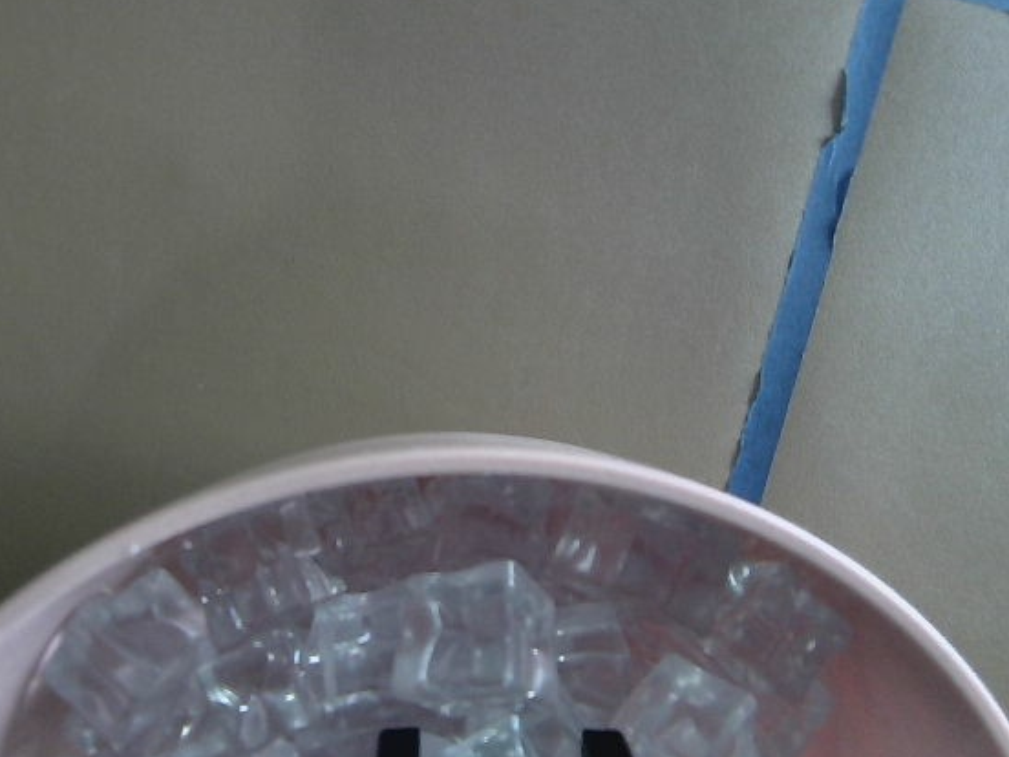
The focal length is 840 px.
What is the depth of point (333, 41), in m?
0.203
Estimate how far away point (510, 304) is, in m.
0.214
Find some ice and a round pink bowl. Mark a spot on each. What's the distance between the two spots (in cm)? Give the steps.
Ice: at (123, 659), depth ≈ 15.9 cm
Round pink bowl: at (911, 701), depth ≈ 14.4 cm
Difference across the image ≈ 14.0 cm
Depth difference = 15.9 − 14.4 = 1.5 cm
Straight-line distance = √(difference across the image² + depth difference²) = √(14.0² + 1.5²) = 14.1 cm
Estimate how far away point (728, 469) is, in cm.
22.2
